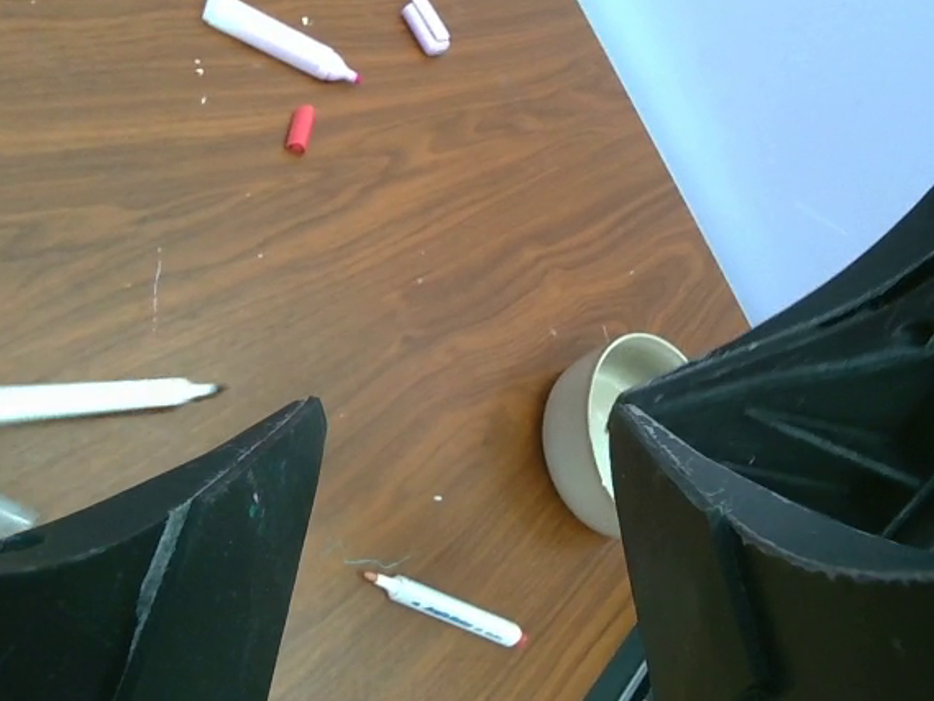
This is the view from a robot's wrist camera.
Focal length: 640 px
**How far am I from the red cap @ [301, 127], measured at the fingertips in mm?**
Roughly 306 millimeters

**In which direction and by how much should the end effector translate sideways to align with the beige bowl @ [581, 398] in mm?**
62 millimeters to the right

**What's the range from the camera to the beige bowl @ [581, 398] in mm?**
Roughly 408 millimeters

